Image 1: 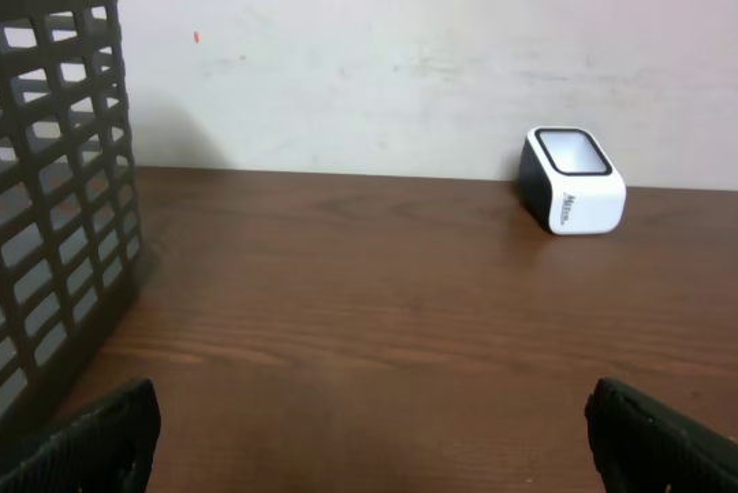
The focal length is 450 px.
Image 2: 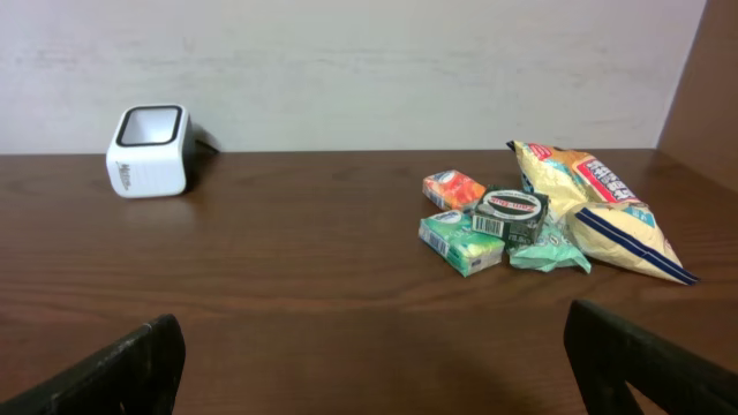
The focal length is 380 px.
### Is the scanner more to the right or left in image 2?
left

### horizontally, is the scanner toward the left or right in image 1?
right

